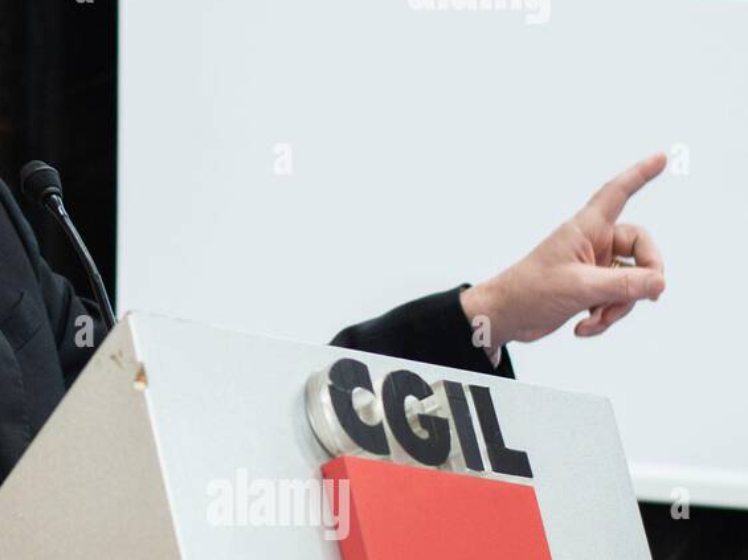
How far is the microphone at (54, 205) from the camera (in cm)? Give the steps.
Opposite edges: (22, 167), (117, 319)
Actual span across the line of sight ≈ 10.7 cm
Apparent span = √((117 − 22)² + (319 − 167)²) = 179 px
Focal length ≈ 5920 px
Depth = focal length × actual span ÷ apparent span = 5920 × 10.7 ÷ 179 = 353.9 cm
